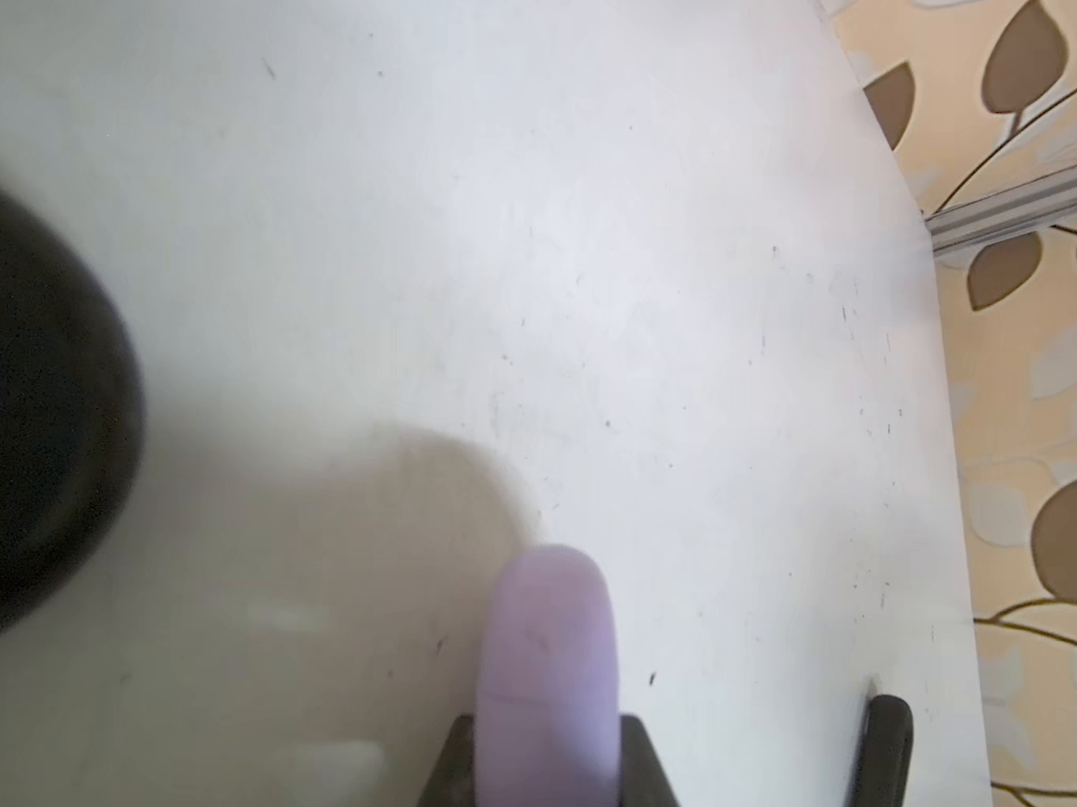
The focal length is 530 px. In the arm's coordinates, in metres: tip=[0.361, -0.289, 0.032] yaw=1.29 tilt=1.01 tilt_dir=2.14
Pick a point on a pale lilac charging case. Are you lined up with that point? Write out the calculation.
Pale lilac charging case: at (547, 671)
Spot straight below the gripper: (488, 736)
Gap right in the image ≈ -0.021 m, after correcting for the viewing angle (in raw pixels, the point is right of the landing spot)
Gap up in the image ≈ 0.017 m
Image right, in the arm's axes = (cos(yaw), sin(yaw)) = (cos(1.29), sin(1.29)) = (0.277, 0.961)
Image up, in the arm's axes = (-sin(yaw), cos(yaw)) = (-0.961, 0.277)
Move = gap right * image right + gap up * image up = -0.021 * (0.277, 0.961) + 0.017 * (-0.961, 0.277) = (-0.022, -0.015) m
Goal = tip + move = (0.361, -0.289) + (-0.022, -0.015) = (0.339, -0.304) m
Length of the move = sqrt((-0.022)^2 + (-0.015)^2) = 0.027 m
Lined up (within 0.02 m)? 0.027 >= 0.02, so no
